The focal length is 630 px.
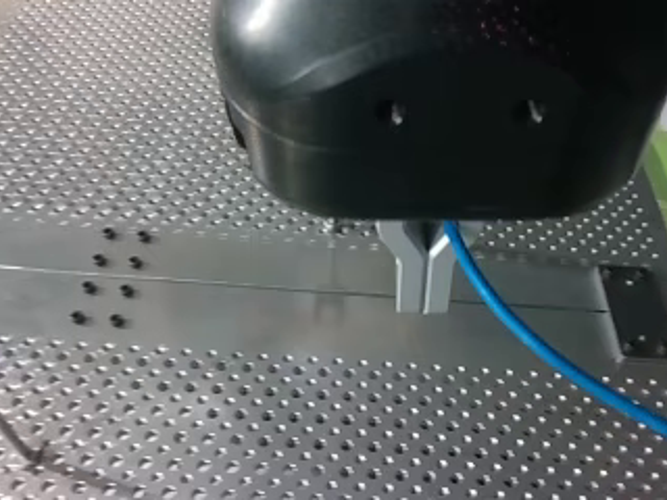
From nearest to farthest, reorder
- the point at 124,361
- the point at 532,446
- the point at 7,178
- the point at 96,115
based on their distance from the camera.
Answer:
the point at 532,446 < the point at 124,361 < the point at 7,178 < the point at 96,115

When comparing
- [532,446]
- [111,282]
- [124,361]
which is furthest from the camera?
[111,282]

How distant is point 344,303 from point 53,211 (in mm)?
281

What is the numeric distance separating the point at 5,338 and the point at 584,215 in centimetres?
53.1

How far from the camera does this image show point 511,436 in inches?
18.53

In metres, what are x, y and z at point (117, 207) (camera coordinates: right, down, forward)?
(-0.199, -0.039, 0.605)

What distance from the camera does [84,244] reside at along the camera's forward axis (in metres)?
0.574

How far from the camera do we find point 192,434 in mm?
465

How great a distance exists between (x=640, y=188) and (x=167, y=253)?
0.482 meters

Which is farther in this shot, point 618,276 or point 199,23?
point 199,23

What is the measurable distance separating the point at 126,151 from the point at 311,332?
284mm

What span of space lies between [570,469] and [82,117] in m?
0.574

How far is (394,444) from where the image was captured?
0.464 m

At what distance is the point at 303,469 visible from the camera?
45.0 centimetres

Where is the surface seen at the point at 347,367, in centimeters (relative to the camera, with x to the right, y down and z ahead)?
(1.1, 9.4, 50.4)

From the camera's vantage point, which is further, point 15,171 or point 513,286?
point 15,171

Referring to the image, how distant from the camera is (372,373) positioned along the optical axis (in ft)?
1.651

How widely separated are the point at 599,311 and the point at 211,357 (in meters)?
0.337

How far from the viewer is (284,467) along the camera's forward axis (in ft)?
1.482

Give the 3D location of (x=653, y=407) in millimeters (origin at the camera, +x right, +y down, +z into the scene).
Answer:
(256, 126, 490)

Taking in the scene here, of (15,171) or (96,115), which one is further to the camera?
(96,115)

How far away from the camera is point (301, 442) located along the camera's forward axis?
46.2 centimetres

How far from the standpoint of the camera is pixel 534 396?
49.6 centimetres
